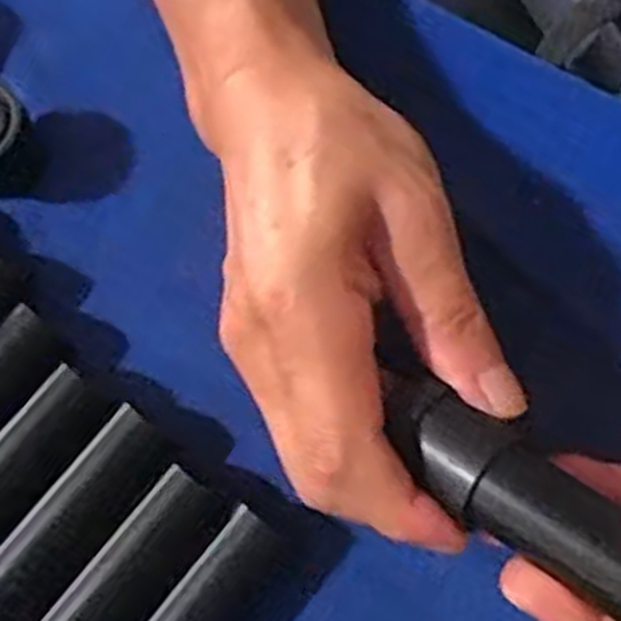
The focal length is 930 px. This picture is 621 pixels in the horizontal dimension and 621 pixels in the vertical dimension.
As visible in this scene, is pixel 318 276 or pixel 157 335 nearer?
pixel 318 276

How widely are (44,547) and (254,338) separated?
0.103 metres

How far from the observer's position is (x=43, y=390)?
304 mm

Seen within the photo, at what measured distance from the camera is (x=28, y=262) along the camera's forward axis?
0.325 metres

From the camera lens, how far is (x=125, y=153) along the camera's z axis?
1.139ft

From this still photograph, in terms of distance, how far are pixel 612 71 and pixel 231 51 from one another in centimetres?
21.5

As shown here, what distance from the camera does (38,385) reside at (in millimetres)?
305

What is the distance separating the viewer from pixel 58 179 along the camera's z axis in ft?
1.127

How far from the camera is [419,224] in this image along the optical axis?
0.258 meters

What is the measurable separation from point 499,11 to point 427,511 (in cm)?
27.1

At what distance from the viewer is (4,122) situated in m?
0.318

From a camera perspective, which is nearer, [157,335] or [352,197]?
[352,197]

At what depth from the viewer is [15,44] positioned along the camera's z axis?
0.358 m

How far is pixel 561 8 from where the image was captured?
0.415 metres

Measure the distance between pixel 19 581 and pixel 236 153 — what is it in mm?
148

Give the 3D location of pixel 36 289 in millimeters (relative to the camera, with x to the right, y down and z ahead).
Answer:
(-93, -8, 320)

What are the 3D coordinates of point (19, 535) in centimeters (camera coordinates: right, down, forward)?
(-9.0, 7.0, 29.3)

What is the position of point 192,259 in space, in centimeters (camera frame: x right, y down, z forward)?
(-4.2, -1.9, 33.7)

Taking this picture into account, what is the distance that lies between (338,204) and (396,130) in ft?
0.110

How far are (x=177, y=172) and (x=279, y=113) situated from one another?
0.081m
